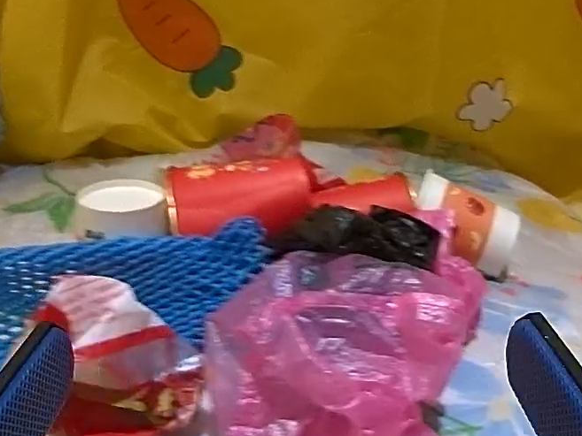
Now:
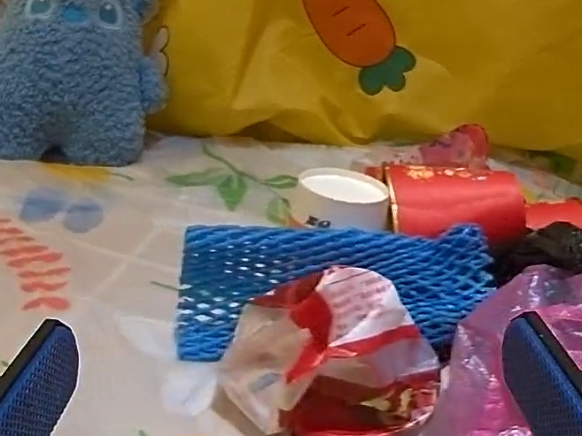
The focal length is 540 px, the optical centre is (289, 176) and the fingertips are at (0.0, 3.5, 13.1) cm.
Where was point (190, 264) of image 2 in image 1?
out of view
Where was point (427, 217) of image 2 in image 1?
[206, 215]
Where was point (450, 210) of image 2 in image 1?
[229, 205]
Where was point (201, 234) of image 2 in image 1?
out of view
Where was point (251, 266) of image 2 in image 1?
[33, 284]
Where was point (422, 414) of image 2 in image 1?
[185, 412]
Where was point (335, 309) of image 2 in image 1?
[68, 316]
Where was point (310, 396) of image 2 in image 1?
[72, 401]
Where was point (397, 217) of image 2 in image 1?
[175, 219]
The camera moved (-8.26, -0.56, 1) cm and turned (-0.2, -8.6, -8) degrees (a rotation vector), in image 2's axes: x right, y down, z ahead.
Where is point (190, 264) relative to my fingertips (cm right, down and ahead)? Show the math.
In image 1: out of view, so can't triangulate
Estimated depth: about 25.6 cm
Right of the camera: about -4.8 cm
Down from the camera: about 4.3 cm
Offset = (right, down, depth) - fingertips = (-4.8, 4.3, 25.6) - (0.0, 3.5, 13.1) = (-4.8, 0.8, 12.5) cm
Between the fingers? no
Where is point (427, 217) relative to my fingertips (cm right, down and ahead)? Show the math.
In image 1: (206, 215)
Lens distortion: small
With the camera's turn undone = (206, 215) rotated by (0.2, 8.6, 8) degrees = (283, 206)
Shift in x = 283 - 427 = -144 px
Pixels from centre = 283 - 289 = -6 px
Depth = (focal length * move right - pixels from centre * move ahead) / shift = (540 * (-8.26) - (-6) * 1) / (-144) = (-4460.4 - (-6)) / (-144) = -4454.4 / (-144) = 30.9 cm
Right of the camera: about 8.1 cm
Down from the camera: about 2.4 cm
Offset = (right, down, depth) - fingertips = (8.1, 2.4, 30.9) - (0.0, 3.5, 13.1) = (8.1, -1.1, 17.8) cm
Between the fingers? no
